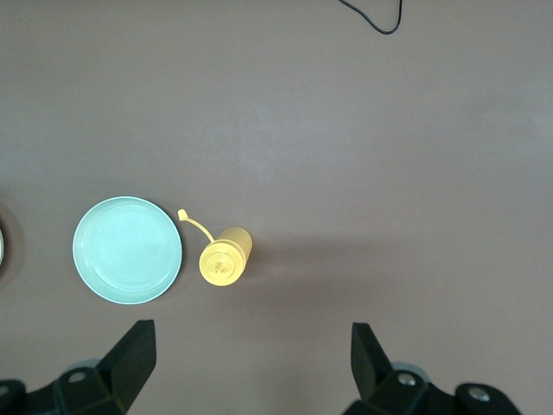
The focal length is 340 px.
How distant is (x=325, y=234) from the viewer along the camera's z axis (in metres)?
0.623

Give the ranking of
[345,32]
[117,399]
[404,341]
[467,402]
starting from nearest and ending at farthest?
[467,402] < [117,399] < [345,32] < [404,341]

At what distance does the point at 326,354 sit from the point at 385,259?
0.217m

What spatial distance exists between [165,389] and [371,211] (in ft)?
1.731

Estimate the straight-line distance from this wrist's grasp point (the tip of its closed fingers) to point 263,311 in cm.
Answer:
49.2

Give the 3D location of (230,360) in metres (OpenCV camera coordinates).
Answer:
(-0.094, 0.292, 0.644)

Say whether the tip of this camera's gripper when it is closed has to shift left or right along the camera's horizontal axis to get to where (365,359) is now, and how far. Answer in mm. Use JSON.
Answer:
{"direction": "right", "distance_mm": 43}

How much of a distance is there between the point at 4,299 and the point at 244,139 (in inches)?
21.75

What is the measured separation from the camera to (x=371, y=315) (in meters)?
0.636

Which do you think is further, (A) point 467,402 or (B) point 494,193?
(B) point 494,193

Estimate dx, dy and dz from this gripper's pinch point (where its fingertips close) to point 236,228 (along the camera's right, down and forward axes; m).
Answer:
(-0.066, -0.024, 0.442)

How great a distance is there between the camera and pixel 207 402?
2.137ft

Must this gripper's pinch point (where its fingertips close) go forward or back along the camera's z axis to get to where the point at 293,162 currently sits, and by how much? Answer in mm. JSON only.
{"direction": "forward", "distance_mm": 450}

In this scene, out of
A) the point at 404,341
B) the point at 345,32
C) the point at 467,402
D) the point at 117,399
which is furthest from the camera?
the point at 404,341

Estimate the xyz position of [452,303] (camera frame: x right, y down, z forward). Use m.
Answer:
(0.332, 0.182, 0.635)

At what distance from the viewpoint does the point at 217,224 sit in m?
0.623

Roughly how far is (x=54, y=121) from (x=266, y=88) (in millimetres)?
394

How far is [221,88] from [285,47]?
0.446 ft

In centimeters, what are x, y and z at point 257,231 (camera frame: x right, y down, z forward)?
(-3.9, 4.2, 62.4)

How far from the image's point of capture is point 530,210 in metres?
0.621

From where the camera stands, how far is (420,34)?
23.46 inches

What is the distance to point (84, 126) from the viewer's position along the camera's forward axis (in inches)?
23.95

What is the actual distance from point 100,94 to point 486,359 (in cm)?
88.5

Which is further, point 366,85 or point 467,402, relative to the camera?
point 366,85

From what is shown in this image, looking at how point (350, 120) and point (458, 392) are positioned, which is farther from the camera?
point (350, 120)

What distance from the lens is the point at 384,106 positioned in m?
0.606

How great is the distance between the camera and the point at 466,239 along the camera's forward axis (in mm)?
625
